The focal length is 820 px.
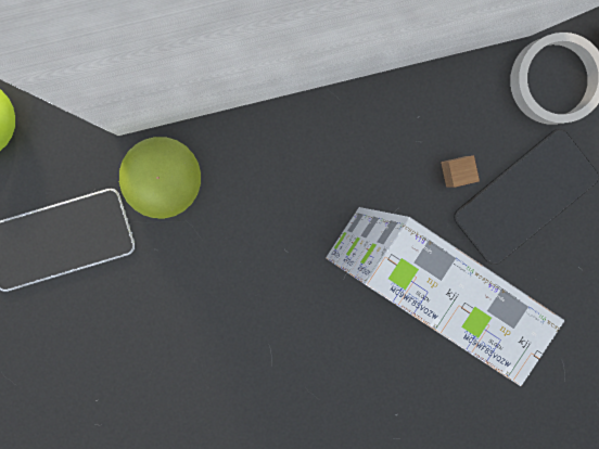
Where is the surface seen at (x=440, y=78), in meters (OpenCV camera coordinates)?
(0.148, -0.155, 0.877)

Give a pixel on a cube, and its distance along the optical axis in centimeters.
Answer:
(460, 171), 85.8 centimeters

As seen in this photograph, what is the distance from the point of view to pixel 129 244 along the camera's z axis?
33.10 inches

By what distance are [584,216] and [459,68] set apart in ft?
0.689

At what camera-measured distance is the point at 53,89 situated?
0.417m

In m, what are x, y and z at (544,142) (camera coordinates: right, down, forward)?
(0.259, -0.087, 0.886)

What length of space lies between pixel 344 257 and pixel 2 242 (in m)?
0.350

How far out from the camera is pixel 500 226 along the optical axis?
88.6cm

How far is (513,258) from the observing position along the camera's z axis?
2.947 feet

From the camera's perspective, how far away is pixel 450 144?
0.883 m

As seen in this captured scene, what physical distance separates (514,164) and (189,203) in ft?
1.146

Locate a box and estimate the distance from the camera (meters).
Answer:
(446, 291), 0.670 meters

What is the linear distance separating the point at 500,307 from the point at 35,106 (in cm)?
49.9

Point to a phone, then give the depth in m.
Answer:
(58, 240), 0.832 m

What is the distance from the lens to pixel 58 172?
836 mm

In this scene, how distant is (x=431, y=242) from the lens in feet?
2.186

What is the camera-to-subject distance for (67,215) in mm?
832
